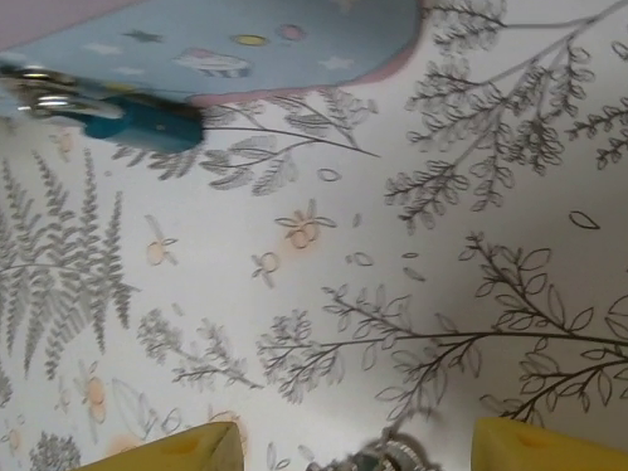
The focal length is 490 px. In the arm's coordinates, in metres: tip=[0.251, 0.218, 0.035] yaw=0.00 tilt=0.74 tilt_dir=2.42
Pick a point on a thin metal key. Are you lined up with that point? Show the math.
Thin metal key: at (388, 470)
Going straight down, the gripper lands at: (416, 409)
Offset right in the image: about -0.008 m
Offset up in the image: about -0.015 m
Image right, in the arm's axes = (cos(yaw), sin(yaw)) = (cos(0.00), sin(0.00)) = (1.000, 0.000)
Image up, in the arm's axes = (-sin(yaw), cos(yaw)) = (0.000, 1.000)
Move = offset right * image right + offset up * image up = -0.008 * (1.000, 0.000) + (-0.015) * (0.000, 1.000) = (-0.008, -0.015) m
New position = tip + move = (0.251, 0.218) + (-0.008, -0.015) = (0.243, 0.203) m
Distance to move = sqrt((-0.008)^2 + (-0.015)^2) = 0.017 m
Lined up (within 0.02 m)? 0.017 < 0.02, so yes
